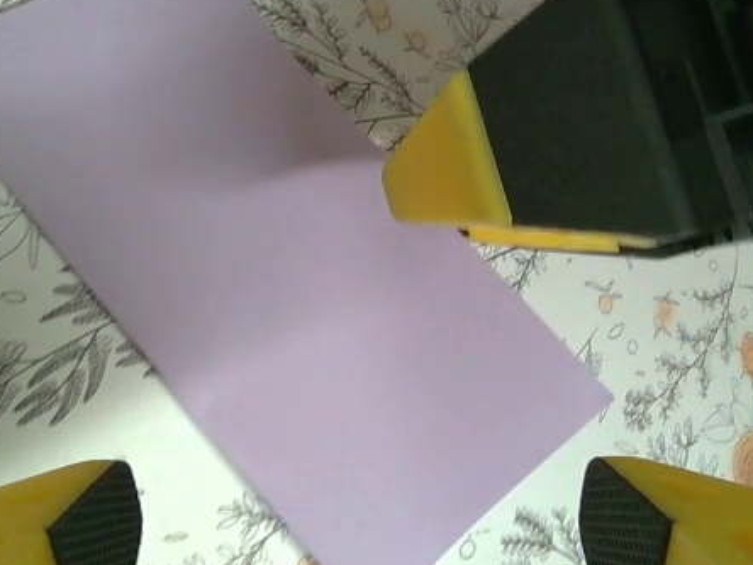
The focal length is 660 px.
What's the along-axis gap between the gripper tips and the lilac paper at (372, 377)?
10.4 centimeters forward.

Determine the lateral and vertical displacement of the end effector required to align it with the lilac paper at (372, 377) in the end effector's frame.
0.6 centimeters right, then 5.9 centimeters down.

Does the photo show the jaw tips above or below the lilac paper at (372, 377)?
Below.

